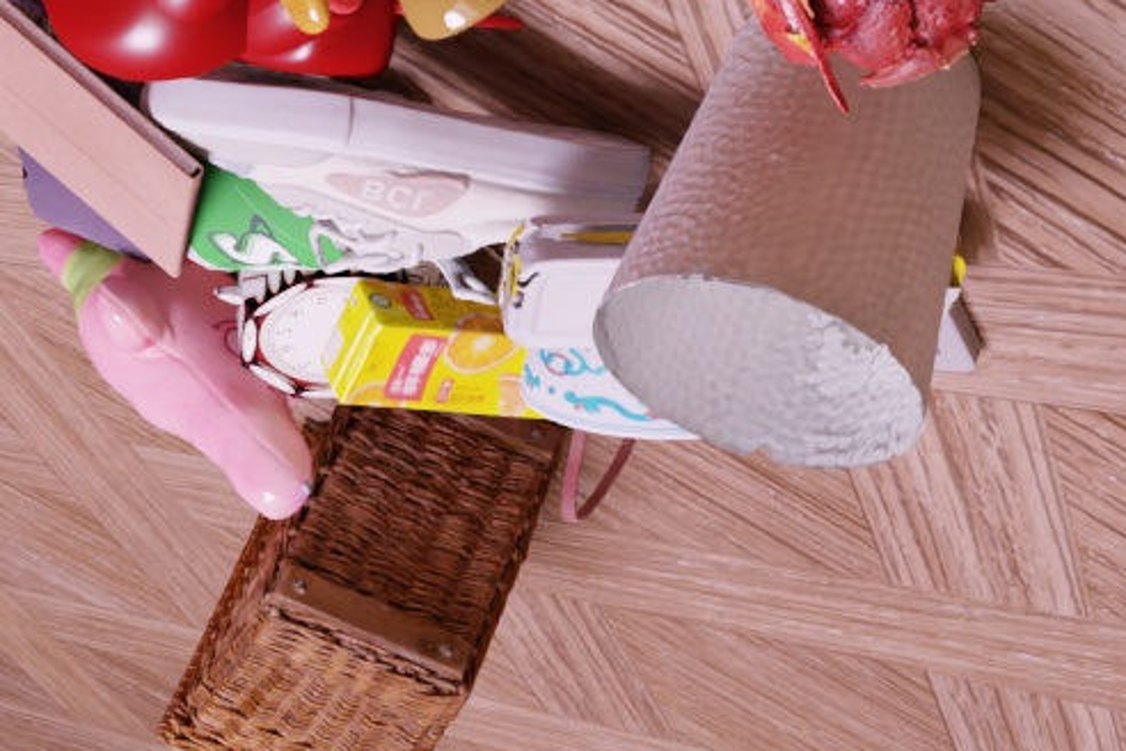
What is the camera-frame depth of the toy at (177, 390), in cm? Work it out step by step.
Opposite edges: (92, 244), (266, 518)
Physical span across the line of sight ≈ 19.1 cm
Span in the image = √((266 - 92)² + (518 - 244)²) = 325 px
Focal length ≈ 2100 px
Distance from the camera = focal length · physical span / span in the image = 2100 · 19.1 / 325 = 123.4 cm
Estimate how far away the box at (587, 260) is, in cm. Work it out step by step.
Opposite edges: (498, 283), (962, 283)
Physical span across the line of sight ≈ 20.8 cm
Span in the image = 962 - 498 = 464 px
Distance from the camera = focal length · physical span / span in the image = 2100 · 20.8 / 464 = 94.1 cm
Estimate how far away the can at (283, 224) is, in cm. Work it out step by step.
Opposite edges: (186, 253), (403, 254)
Physical span across the line of sight ≈ 11.0 cm
Span in the image = √((403 - 186)² + (254 - 253)²) = 217 px
Distance from the camera = focal length · physical span / span in the image = 2100 · 11.0 / 217 = 106.5 cm
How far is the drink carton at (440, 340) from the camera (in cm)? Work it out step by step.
Opposite edges: (327, 339), (524, 356)
Physical span across the line of sight ≈ 10.6 cm
Span in the image = √((524 - 327)² + (356 - 339)²) = 198 px
Distance from the camera = focal length · physical span / span in the image = 2100 · 10.6 / 198 = 112.4 cm
